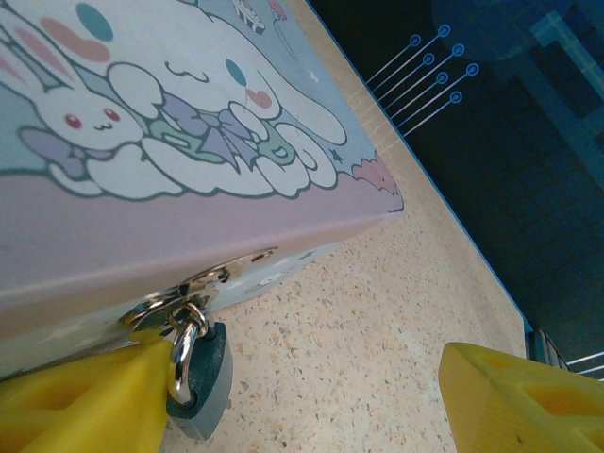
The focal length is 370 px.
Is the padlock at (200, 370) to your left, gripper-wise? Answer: Yes.
